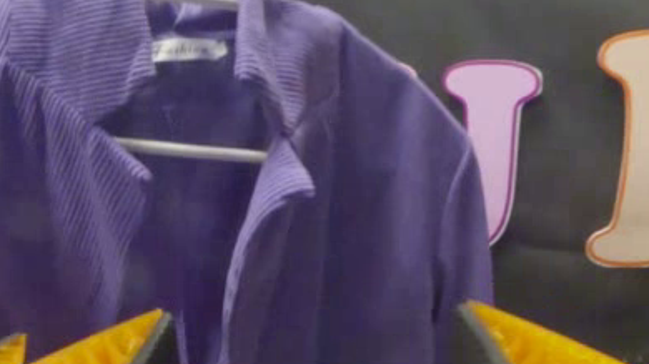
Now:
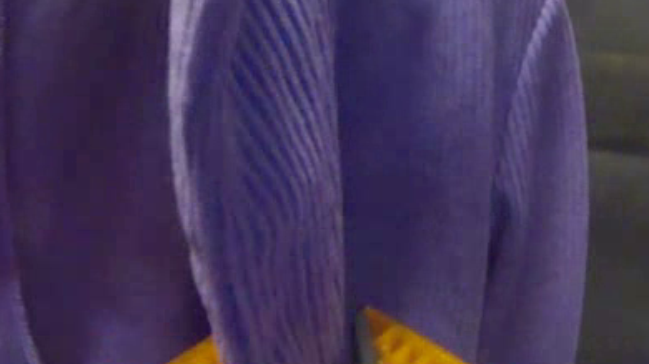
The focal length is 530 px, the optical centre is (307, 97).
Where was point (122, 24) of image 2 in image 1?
[213, 199]
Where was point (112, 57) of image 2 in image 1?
[208, 215]
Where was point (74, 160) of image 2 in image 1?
[186, 263]
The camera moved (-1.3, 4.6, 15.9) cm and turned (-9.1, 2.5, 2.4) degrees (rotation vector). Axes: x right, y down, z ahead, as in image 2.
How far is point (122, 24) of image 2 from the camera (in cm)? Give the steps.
Same point in image 1: (213, 199)
Lens distortion: too large to triangulate
Estimated depth ≈ 14.4 cm
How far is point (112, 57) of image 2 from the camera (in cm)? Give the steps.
Same point in image 1: (208, 215)
Lens distortion: too large to triangulate
Estimated depth ≈ 14.4 cm
